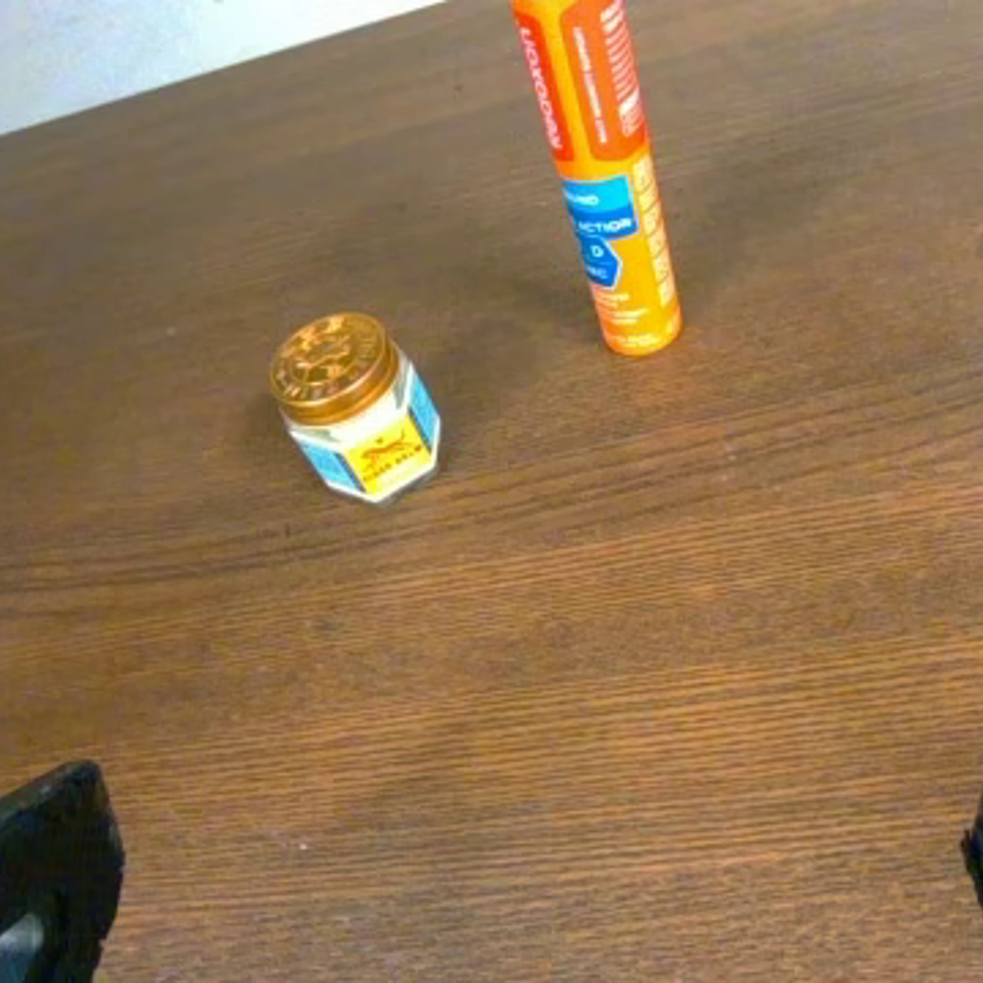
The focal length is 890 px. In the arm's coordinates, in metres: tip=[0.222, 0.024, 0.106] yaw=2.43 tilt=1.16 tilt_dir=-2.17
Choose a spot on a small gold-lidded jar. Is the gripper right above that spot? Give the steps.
Small gold-lidded jar: pixel (348, 386)
Spot straight below the gripper: below the picture
Error right in the picture ~ -0.081 m
Error up in the picture ~ 0.155 m
Picture right, in the arm's axes = (cos(yaw), sin(yaw)) = (cos(2.43), sin(2.43)) = (-0.757, 0.653)
Picture up, in the arm's axes = (-sin(yaw), cos(yaw)) = (-0.653, -0.757)
Move = error right * picture right + error up * picture up = -0.081 * (-0.757, 0.653) + 0.155 * (-0.653, -0.757) = (-0.040, -0.170) m
Target = tip + move = (0.222, 0.024) + (-0.040, -0.170) = (0.182, -0.146) m
Length of the move = sqrt((-0.040)**2 + (-0.170)**2) = 0.175 m
Lined up (within 0.02 m)? 0.175 >= 0.02, so no
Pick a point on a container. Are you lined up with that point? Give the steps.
Container: pixel (596, 162)
Spot straight below the gripper: below the picture
Error right in the picture ~ 0.001 m
Error up in the picture ~ 0.196 m
Picture right, in the arm's axes = (cos(yaw), sin(yaw)) = (cos(2.43), sin(2.43)) = (-0.757, 0.653)
Picture up, in the arm's axes = (-sin(yaw), cos(yaw)) = (-0.653, -0.757)
Move = error right * picture right + error up * picture up = 0.001 * (-0.757, 0.653) + 0.196 * (-0.653, -0.757) = (-0.129, -0.148) m
Target = tip + move = (0.222, 0.024) + (-0.129, -0.148) = (0.093, -0.124) m
Length of the move = sqrt((-0.129)**2 + (-0.148)**2) = 0.196 m
Lined up (within 0.02 m)? 0.196 >= 0.02, so no
